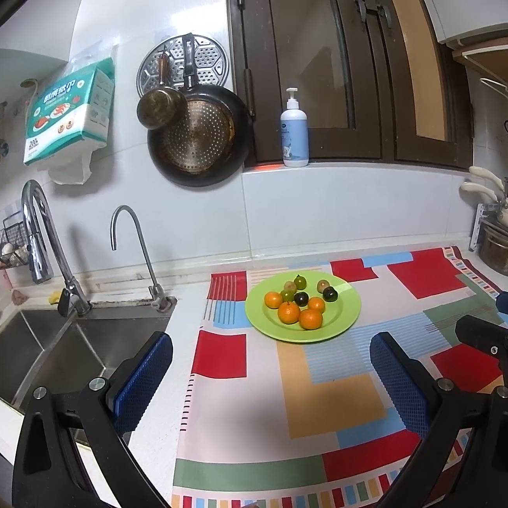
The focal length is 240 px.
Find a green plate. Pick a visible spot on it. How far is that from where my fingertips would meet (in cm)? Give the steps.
Where the fingertips would meet: at (270, 327), depth ≈ 13.1 cm
Green plate: at (342, 313), depth ≈ 41.3 cm
Forward = object depth − fingertip depth = 41.3 − 13.1 = 28.2 cm
Right of the fingertips ≈ 12.8 cm
Down from the fingertips ≈ 5.1 cm
Total distance = √(forward² + right² + down²) = √(28.2² + 12.8² + 5.1²) = 31.4 cm
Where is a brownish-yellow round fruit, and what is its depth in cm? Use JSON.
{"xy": [272, 299], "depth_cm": 44.3}
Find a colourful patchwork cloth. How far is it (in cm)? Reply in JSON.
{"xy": [283, 426], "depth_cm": 24.7}
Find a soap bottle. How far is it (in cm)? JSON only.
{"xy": [294, 126], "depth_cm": 44.7}
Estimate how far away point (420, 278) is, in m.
0.500
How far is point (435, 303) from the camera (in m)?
0.414
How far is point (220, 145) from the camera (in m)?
0.415
